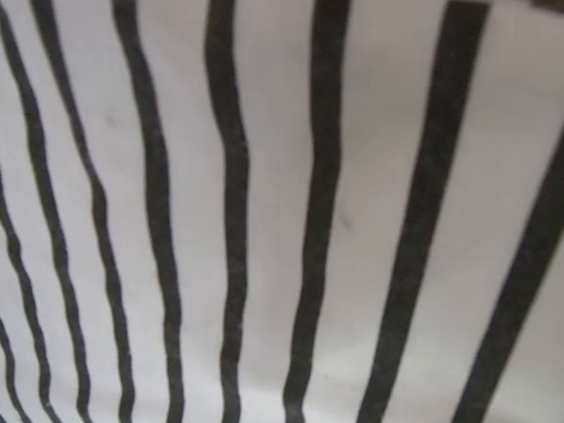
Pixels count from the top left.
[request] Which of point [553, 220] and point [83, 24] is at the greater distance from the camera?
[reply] Point [83, 24].
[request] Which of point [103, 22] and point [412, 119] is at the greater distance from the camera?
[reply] Point [103, 22].
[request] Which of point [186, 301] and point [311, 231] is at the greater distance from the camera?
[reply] Point [186, 301].
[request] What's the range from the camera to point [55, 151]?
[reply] 11.9 cm.
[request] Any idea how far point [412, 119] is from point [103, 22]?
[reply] 6.1 cm.
